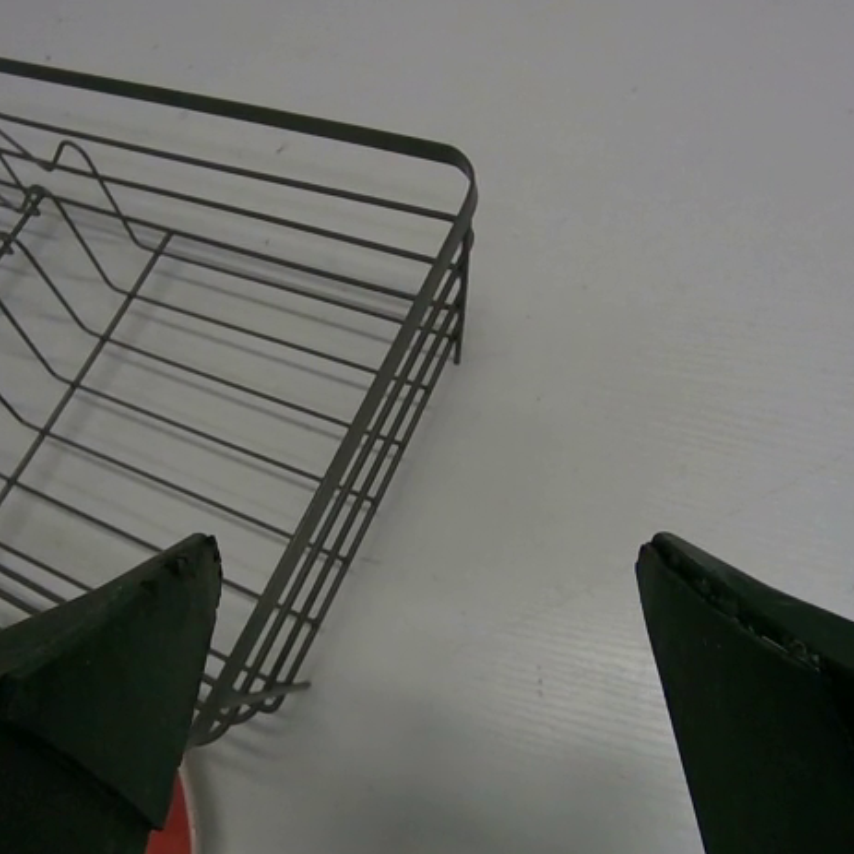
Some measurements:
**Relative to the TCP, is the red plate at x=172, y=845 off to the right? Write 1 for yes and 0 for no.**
0

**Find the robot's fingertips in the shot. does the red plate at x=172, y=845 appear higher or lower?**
lower

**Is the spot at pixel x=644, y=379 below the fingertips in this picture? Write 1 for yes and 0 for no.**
0

